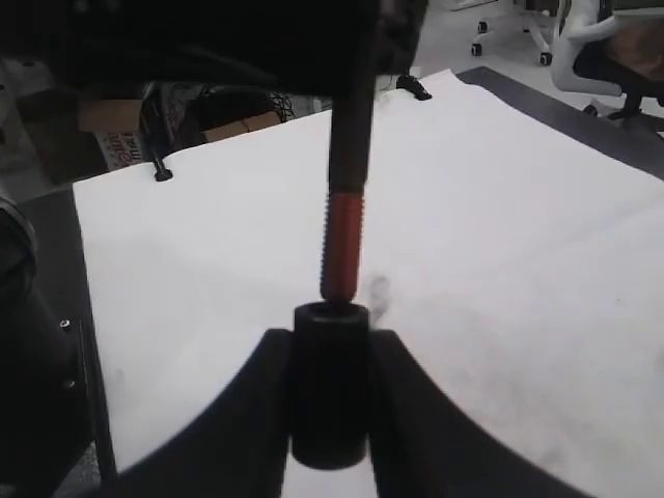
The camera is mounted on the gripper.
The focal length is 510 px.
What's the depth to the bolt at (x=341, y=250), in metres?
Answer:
around 0.128 m
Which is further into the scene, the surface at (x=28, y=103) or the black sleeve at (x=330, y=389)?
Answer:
the surface at (x=28, y=103)
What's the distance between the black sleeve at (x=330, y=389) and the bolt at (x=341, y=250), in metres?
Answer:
around 0.035 m
